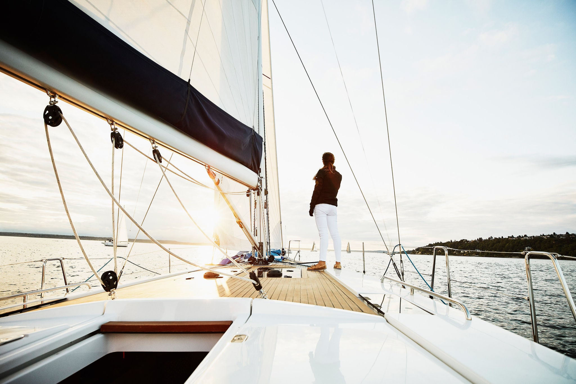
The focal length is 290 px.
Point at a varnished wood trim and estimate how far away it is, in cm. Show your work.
Position in the image: (166, 327)
Edge pixels: (100, 327), (229, 327)
Span in pixels = 229 − 100 = 129 px
Real span ≈ 82.5 cm
Distance = focal length × real span ÷ span in pixels = 290 × 82.5 ÷ 129 = 185.5 cm
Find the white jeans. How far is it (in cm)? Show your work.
Position in the image: (326, 226)
Edge pixels: (323, 204), (336, 261)
Span in pixels = √((336 − 323)² + (261 − 204)²) = 58 px
Real span ≈ 86.6 cm
Distance = focal length × real span ÷ span in pixels = 290 × 86.6 ÷ 58 = 433.0 cm
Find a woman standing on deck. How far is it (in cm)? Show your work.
Position in the image: (326, 209)
Edge pixels: (325, 268), (326, 152)
Span in pixels = √((326 − 325)² + (268 − 152)²) = 116 px
Real span ≈ 173.0 cm
Distance = focal length × real span ÷ span in pixels = 290 × 173.0 ÷ 116 = 432.5 cm
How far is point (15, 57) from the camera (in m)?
1.46
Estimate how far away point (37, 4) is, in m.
1.47
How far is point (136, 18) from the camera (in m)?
2.17
